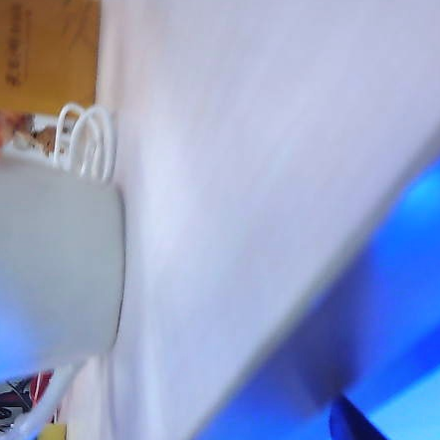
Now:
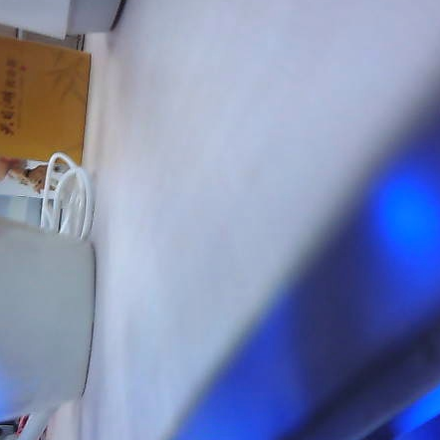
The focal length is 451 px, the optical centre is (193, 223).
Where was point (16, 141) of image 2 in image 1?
[23, 93]
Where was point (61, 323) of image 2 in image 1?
[88, 264]
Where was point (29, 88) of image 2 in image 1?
[35, 34]
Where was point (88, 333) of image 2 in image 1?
[117, 277]
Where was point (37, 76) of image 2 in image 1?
[43, 21]
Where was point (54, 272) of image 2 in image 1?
[77, 211]
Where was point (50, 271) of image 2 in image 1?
[73, 210]
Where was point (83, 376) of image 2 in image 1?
[113, 324]
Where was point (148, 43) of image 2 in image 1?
out of view
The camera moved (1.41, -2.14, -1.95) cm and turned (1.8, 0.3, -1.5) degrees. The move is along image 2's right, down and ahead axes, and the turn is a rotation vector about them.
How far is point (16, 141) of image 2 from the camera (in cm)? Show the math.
Same point in image 1: (23, 93)
Lens distortion: small
Without the rotation = (23, 93) rotated by (-1.8, -0.3, 1.5) degrees = (25, 104)
Disparity in y = 104 − 141 = -37 px
Pixels from centre = 104 − 223 = -119 px
Depth = (focal length × move down − pixels from centre × move ahead) ÷ disparity = (451 × (-2.14) − (-119) × (-1.95)) ÷ (-37) = (-965.14 − 232.05) ÷ (-37) = -1197.19 ÷ (-37) = 32.4 cm
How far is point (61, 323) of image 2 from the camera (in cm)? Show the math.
Same point in image 1: (88, 264)
Lens distortion: small
Without the rotation = (88, 264) rotated by (-1.8, -0.3, 1.5) degrees = (84, 276)
Disparity in y = 276 − 323 = -47 px
Pixels from centre = 276 − 223 = 53 px
Depth = (focal length × move down − pixels from centre × move ahead) ÷ disparity = (451 × (-2.14) − 53 × (-1.95)) ÷ (-47) = (-965.14 − (-103.35)) ÷ (-47) = -861.79 ÷ (-47) = 18.3 cm
